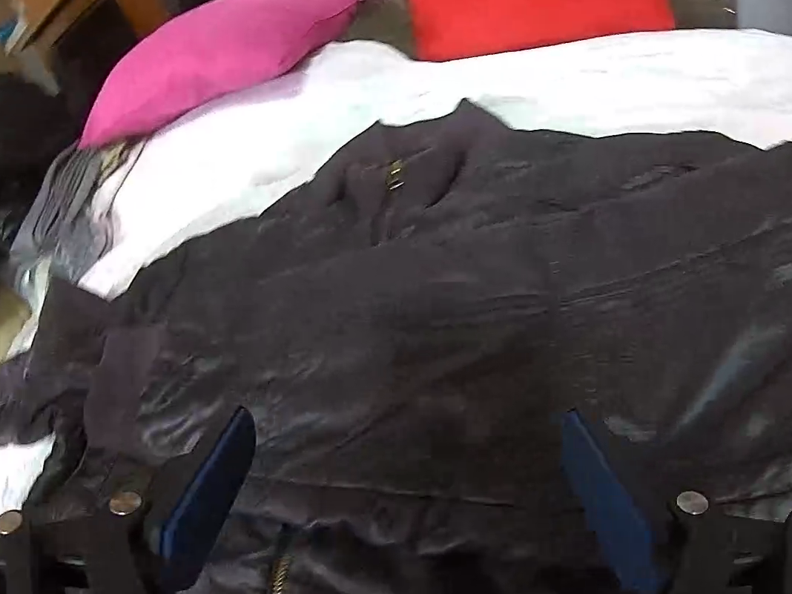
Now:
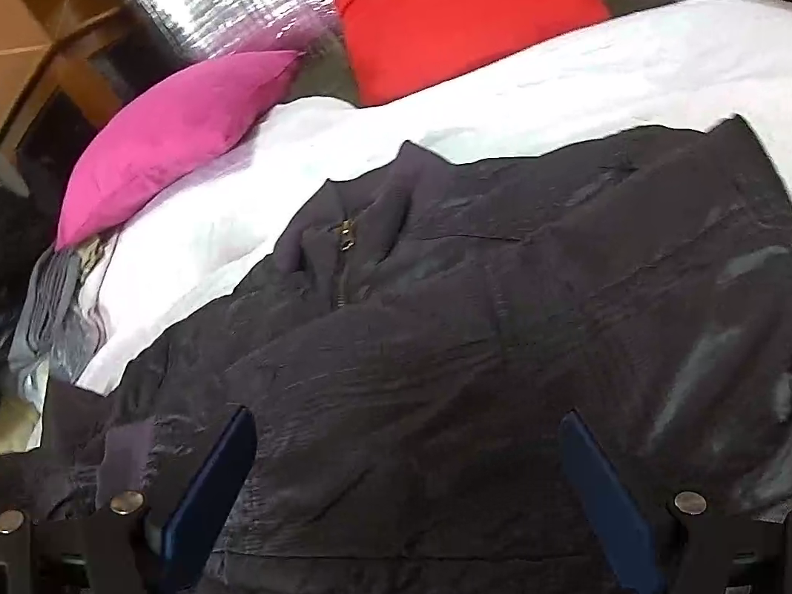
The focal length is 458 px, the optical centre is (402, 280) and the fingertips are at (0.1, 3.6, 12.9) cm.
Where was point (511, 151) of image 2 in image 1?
[569, 128]
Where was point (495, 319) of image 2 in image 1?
[546, 278]
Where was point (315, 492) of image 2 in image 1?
[343, 419]
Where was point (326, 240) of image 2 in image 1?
[373, 177]
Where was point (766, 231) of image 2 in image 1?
out of view
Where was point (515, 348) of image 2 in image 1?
[564, 308]
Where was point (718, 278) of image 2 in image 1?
[765, 280]
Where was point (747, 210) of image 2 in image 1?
out of view
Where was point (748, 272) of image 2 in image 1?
out of view
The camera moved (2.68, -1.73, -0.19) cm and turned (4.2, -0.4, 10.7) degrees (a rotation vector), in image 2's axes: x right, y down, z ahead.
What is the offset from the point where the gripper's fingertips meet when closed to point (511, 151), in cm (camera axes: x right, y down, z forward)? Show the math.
In image 1: (569, 128)
Lens distortion: too large to triangulate
Estimated depth: about 33.7 cm
Right of the camera: about 8.4 cm
Down from the camera: about -10.0 cm
Offset = (right, down, depth) - fingertips = (8.4, -10.0, 33.7) - (0.1, 3.6, 12.9) = (8.3, -13.6, 20.8) cm
Would closing now pinch that exact spot? no
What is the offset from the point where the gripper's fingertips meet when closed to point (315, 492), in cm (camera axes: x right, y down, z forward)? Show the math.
In image 1: (343, 419)
Lens distortion: too large to triangulate
Estimated depth: about 19.5 cm
Right of the camera: about -4.1 cm
Down from the camera: about 9.9 cm
Offset = (right, down, depth) - fingertips = (-4.1, 9.9, 19.5) - (0.1, 3.6, 12.9) = (-4.2, 6.3, 6.6) cm
Would closing now pinch that exact spot? no
